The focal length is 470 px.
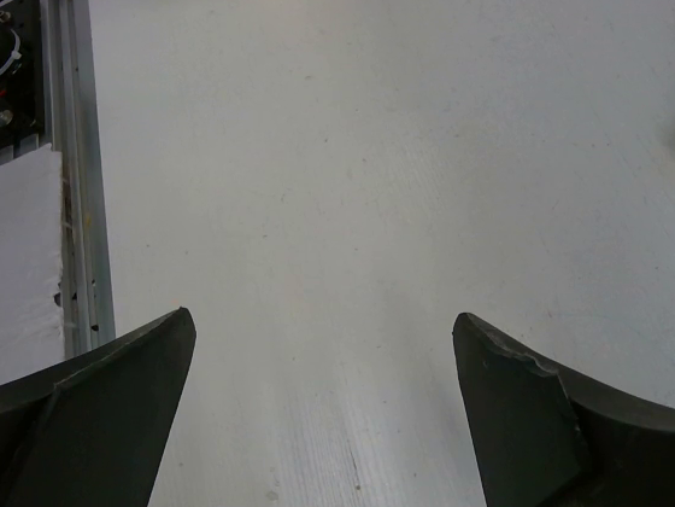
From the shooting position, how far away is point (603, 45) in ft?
1.116

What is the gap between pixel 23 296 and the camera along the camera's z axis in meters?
0.396

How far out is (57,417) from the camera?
7.9cm

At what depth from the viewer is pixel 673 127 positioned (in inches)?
12.01

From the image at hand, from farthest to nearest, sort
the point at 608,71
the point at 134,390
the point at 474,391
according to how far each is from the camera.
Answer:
the point at 608,71 > the point at 474,391 > the point at 134,390

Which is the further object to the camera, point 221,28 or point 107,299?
point 221,28

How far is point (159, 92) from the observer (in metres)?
0.444

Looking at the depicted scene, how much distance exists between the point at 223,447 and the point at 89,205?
25.3 centimetres

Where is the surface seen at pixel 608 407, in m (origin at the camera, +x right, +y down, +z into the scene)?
(0.044, 0.025, 0.074)

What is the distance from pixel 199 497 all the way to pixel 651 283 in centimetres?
31.0

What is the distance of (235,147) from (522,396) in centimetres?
34.5

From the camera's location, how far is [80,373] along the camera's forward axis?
92 mm

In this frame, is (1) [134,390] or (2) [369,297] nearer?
(1) [134,390]

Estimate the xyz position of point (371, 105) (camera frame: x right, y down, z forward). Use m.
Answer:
(0.027, -0.116, 0.375)

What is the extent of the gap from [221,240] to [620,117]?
296 millimetres

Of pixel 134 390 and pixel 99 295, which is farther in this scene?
pixel 99 295

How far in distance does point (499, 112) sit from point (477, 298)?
140 millimetres

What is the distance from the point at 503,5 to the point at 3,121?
482 mm

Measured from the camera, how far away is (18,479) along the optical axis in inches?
2.74

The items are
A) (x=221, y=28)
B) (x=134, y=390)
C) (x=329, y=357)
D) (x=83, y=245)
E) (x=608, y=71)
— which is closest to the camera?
(x=134, y=390)

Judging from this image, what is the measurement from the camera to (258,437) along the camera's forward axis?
303 millimetres

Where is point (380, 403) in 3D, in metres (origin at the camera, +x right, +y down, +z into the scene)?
(0.027, 0.094, 0.291)

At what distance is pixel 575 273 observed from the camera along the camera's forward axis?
0.288 meters
